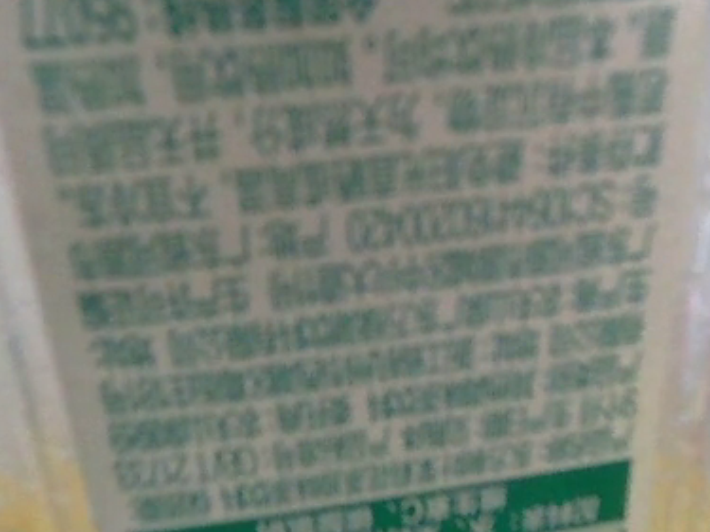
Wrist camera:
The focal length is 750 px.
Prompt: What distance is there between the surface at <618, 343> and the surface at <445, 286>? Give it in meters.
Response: Best guess: 0.015 meters.

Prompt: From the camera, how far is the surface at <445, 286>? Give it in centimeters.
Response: Maybe 5.4 centimeters.

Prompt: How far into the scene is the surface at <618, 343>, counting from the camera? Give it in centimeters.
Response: The depth is 5.8 centimeters.

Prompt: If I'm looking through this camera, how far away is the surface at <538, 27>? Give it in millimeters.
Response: The depth is 48 millimeters.

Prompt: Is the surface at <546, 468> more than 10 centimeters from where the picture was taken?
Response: No.

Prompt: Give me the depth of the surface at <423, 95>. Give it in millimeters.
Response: About 49 millimeters from the camera.

